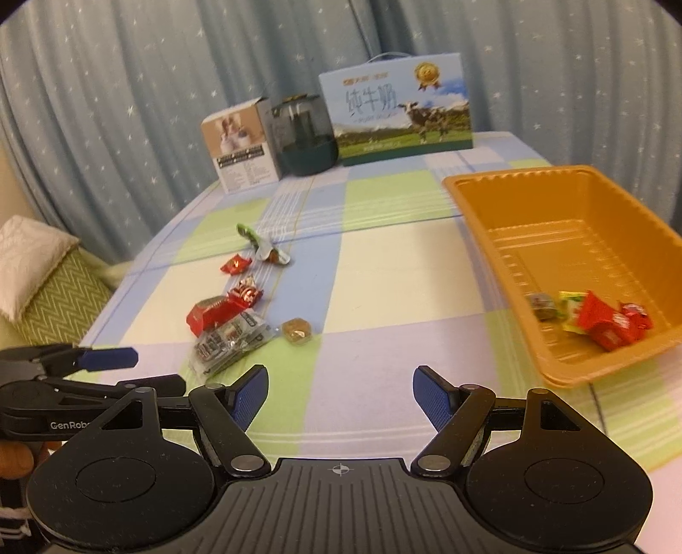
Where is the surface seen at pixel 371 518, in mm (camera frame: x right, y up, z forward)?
(5, -36, 43)

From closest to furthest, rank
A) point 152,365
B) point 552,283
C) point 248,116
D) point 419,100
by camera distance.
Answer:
point 552,283
point 152,365
point 419,100
point 248,116

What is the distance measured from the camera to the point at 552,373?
0.14 metres

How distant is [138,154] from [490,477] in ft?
3.76

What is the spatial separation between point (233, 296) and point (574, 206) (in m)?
0.43

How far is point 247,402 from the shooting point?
105 mm

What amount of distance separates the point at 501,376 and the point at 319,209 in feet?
1.21

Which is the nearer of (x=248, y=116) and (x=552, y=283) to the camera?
(x=552, y=283)

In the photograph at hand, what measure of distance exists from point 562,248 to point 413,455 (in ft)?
0.91

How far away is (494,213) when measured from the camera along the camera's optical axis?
33.4cm

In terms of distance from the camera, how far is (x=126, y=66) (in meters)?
0.62

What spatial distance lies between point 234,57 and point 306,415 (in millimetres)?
870

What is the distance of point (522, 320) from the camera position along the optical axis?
0.17m

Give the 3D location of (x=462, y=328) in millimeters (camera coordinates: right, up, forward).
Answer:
(103, -28, 256)

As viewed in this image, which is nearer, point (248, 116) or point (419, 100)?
point (419, 100)

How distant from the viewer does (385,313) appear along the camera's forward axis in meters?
0.29

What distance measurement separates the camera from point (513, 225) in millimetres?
337

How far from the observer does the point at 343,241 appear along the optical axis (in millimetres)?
402

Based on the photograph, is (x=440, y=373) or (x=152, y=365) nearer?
(x=440, y=373)

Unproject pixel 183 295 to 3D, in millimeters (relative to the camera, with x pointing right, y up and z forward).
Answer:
(-216, -1, 403)

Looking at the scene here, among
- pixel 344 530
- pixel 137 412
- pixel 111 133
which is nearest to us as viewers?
pixel 344 530

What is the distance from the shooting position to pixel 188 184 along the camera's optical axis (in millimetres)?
927

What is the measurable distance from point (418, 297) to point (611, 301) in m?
0.20
